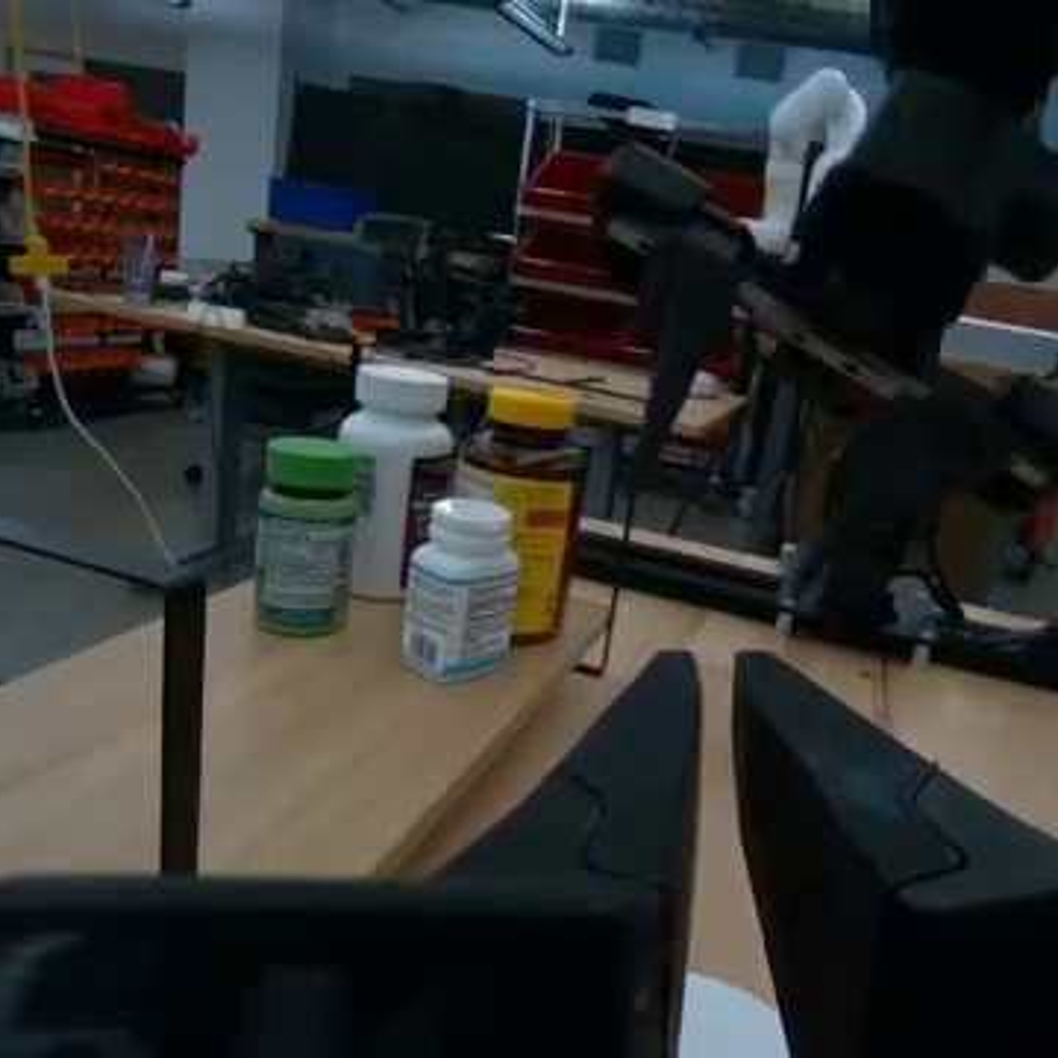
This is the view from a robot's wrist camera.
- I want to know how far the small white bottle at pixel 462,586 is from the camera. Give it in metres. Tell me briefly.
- The camera sees the small white bottle at pixel 462,586 at a depth of 0.452m.
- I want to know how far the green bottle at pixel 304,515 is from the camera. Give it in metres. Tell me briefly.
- The camera sees the green bottle at pixel 304,515 at a depth of 0.469m.
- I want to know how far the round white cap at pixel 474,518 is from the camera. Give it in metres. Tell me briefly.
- The camera sees the round white cap at pixel 474,518 at a depth of 0.452m.
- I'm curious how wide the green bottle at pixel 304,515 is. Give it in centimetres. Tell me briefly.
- From the image, the width of the green bottle at pixel 304,515 is estimated at 4.6cm.
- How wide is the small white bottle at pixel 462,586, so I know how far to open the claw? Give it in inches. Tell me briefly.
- For the small white bottle at pixel 462,586, the width is 2.0in.
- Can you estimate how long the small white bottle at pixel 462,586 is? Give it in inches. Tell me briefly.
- Measured end to end, the small white bottle at pixel 462,586 is approximately 3.5in.
